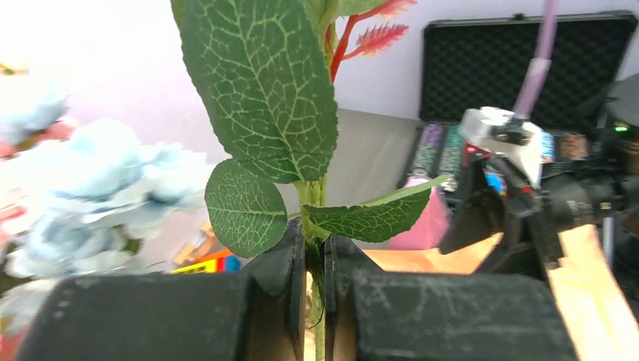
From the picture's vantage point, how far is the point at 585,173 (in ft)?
0.912

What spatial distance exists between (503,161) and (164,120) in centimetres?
57.6

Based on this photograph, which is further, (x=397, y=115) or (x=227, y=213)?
(x=397, y=115)

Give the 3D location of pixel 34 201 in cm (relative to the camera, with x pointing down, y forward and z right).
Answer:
(1.1, 17.3, -15.4)

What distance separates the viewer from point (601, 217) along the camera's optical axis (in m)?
0.277

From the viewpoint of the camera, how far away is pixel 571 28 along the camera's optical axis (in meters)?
0.541

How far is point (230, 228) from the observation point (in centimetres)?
12.0

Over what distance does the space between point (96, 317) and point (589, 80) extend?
76.1 cm

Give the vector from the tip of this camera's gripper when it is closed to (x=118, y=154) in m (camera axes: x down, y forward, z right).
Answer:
(-0.033, 0.032, -0.110)

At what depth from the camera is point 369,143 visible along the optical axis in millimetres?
829

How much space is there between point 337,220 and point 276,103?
0.043 m

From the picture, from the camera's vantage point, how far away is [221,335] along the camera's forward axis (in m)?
0.034

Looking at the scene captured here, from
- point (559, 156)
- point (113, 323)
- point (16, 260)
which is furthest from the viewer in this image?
point (559, 156)

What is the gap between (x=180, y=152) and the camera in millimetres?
234

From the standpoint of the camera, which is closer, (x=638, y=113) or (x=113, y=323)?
(x=113, y=323)

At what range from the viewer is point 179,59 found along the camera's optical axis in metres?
0.618

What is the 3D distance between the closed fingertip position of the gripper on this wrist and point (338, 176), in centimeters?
63.1

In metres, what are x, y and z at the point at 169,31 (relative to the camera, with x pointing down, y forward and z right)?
(-0.275, 0.591, -0.274)

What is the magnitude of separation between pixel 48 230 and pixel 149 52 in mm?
484

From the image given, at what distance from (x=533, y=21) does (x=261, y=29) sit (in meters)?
0.662

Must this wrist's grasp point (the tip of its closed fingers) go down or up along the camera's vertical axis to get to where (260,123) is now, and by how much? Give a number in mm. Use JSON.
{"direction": "up", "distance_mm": 35}

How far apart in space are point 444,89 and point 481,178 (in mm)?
417

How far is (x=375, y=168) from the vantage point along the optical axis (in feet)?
2.519

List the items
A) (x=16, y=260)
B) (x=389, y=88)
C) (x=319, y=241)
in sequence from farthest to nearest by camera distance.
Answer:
(x=389, y=88), (x=16, y=260), (x=319, y=241)

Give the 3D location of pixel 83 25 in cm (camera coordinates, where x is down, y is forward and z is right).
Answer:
(-23.1, 47.7, -35.0)

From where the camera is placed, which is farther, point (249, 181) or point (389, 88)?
point (389, 88)

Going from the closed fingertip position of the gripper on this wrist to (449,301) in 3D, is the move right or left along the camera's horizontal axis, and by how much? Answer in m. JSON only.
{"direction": "right", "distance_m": 0.016}
